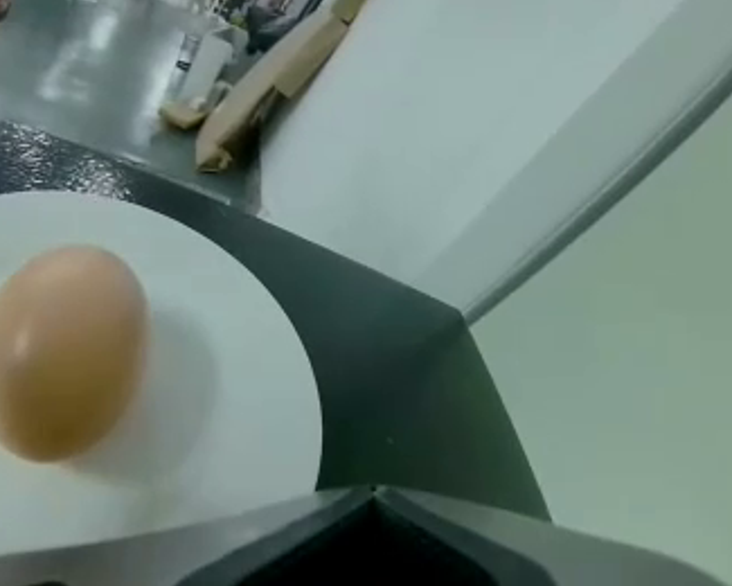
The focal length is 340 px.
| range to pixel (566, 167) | 0.44 metres |
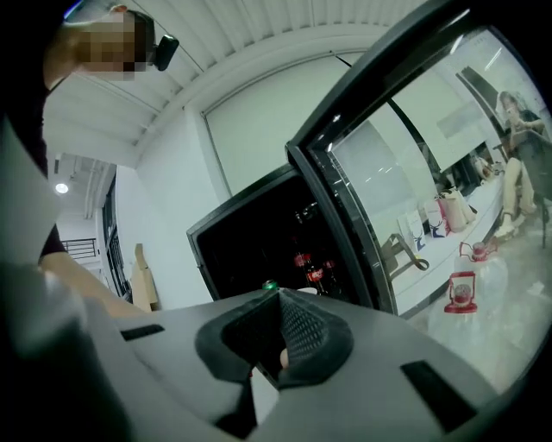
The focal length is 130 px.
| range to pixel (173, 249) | 0.97 metres |
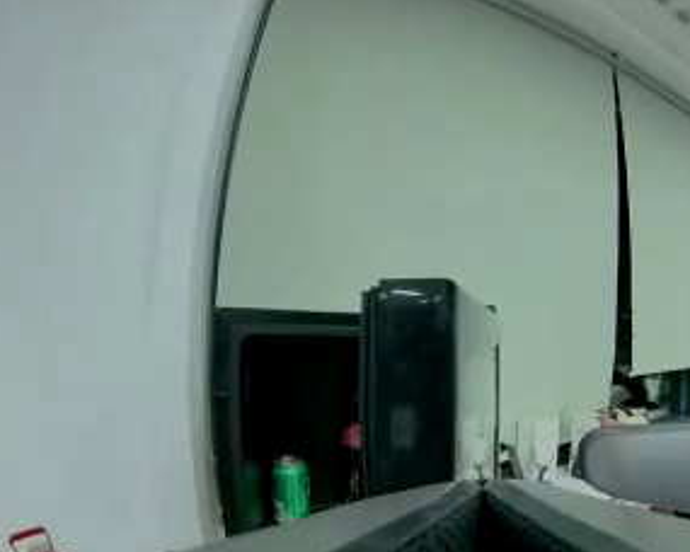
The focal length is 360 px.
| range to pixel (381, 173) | 1.28 metres |
